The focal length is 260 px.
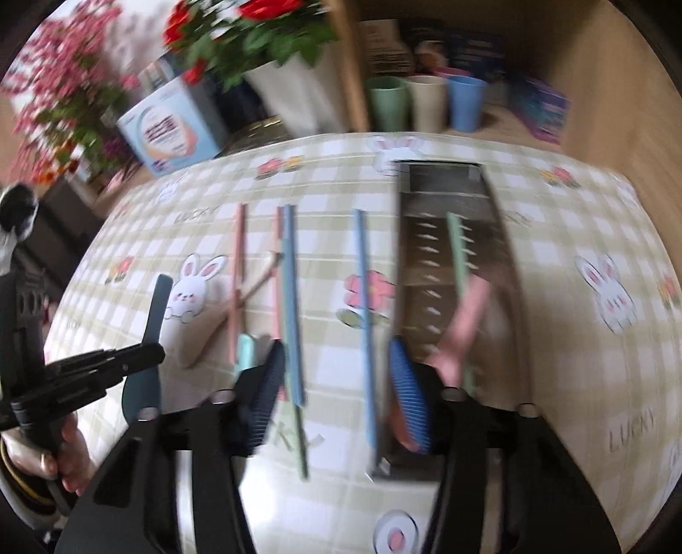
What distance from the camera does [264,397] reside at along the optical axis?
80 mm

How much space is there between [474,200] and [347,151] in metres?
0.193

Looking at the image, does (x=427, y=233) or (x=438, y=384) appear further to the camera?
(x=427, y=233)

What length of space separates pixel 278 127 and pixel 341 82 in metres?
0.263

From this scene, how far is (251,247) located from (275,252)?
3.7 centimetres

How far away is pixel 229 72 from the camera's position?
28.4cm

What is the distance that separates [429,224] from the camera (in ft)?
0.821

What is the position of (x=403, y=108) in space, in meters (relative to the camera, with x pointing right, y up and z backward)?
(0.109, 0.285, -0.351)

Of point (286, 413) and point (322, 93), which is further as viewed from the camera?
point (322, 93)

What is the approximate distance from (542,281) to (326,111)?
392 millimetres

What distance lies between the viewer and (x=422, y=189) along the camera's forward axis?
0.901 ft

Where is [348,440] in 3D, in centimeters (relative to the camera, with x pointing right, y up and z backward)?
(0.8, -11.0, -16.1)

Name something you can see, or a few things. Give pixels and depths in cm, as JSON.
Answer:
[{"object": "blue chopstick", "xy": [366, 320], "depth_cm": 20.9}, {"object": "blue spoon", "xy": [156, 307], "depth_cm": 19.0}, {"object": "metal tray", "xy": [443, 179], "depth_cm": 25.8}, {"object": "green utensil", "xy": [457, 252], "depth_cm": 22.4}, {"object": "pink spoon", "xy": [464, 323], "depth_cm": 17.0}]

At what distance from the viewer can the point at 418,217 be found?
0.258m

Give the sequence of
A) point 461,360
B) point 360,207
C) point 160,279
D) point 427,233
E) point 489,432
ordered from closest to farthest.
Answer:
point 489,432 < point 461,360 < point 160,279 < point 427,233 < point 360,207

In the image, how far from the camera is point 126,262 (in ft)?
1.131

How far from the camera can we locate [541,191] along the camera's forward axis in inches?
9.81

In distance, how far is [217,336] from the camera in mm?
229
